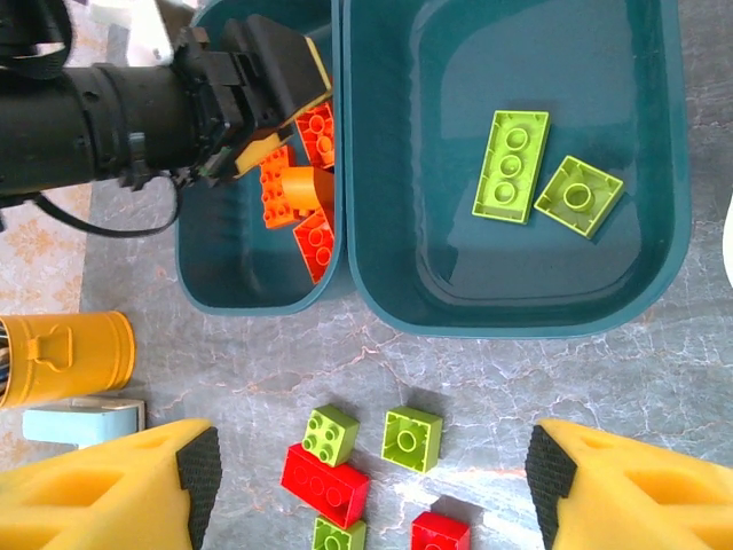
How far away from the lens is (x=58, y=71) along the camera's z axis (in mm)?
200

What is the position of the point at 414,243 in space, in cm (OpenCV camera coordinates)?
(2.9, -1.9, 30.5)

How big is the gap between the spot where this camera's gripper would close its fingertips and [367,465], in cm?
25.3

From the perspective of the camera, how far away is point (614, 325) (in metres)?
0.185

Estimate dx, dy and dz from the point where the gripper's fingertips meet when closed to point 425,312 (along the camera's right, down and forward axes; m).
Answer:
(0.033, -0.010, 0.182)

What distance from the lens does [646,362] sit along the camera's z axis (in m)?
0.233

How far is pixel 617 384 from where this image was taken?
0.239 metres

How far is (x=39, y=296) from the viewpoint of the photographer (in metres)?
0.582

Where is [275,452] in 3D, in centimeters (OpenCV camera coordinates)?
(-8.0, 15.1, 37.2)

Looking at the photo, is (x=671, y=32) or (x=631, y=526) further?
(x=671, y=32)

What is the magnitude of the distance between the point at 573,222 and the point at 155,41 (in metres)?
0.262

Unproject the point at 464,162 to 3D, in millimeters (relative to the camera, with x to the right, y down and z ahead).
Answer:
(61, -71, 292)

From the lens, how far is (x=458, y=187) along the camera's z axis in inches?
11.51

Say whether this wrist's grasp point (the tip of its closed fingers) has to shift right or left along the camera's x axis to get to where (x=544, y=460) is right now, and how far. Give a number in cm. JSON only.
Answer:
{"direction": "right", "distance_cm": 3.3}

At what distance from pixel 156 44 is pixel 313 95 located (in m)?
0.102

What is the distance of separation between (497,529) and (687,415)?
5.01 inches

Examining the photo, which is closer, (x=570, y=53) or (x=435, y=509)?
(x=570, y=53)

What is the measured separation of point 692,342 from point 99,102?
310 mm

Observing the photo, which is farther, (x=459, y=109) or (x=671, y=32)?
(x=459, y=109)

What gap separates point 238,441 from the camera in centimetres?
39.6

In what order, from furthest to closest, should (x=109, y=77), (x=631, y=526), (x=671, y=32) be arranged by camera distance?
(x=109, y=77) → (x=671, y=32) → (x=631, y=526)

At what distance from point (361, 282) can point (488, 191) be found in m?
0.096

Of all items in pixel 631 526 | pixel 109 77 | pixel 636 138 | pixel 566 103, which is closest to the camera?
pixel 631 526

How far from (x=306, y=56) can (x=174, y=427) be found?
233 millimetres

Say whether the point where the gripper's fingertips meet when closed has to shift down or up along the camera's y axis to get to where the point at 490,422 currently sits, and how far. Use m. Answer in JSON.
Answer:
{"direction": "down", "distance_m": 0.058}

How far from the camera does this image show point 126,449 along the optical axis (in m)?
0.075

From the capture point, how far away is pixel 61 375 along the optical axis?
17.01 inches
